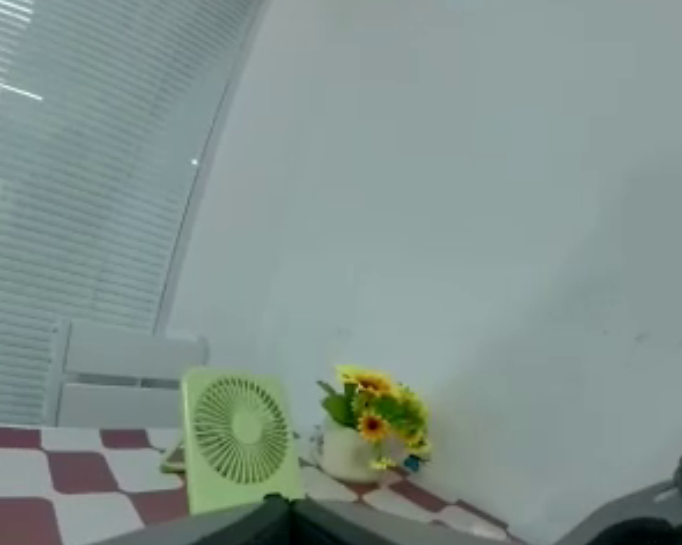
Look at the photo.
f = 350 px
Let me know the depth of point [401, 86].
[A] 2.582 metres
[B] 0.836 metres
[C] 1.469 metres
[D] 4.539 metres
B
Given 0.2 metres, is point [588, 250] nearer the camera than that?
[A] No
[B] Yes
A
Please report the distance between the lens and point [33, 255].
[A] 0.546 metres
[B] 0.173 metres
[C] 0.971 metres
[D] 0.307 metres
A
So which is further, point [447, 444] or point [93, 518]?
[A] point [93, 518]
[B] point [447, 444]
B
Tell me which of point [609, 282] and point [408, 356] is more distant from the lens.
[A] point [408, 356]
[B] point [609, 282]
A
